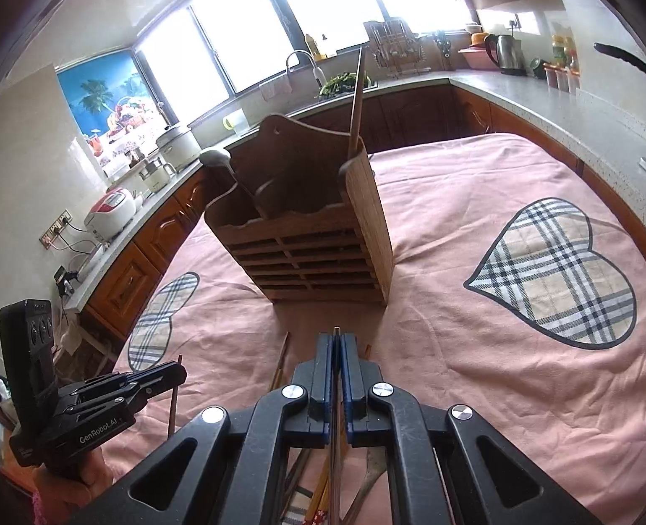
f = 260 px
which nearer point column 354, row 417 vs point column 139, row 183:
point column 354, row 417
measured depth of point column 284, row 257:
231 mm
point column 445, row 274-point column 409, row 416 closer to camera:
point column 409, row 416
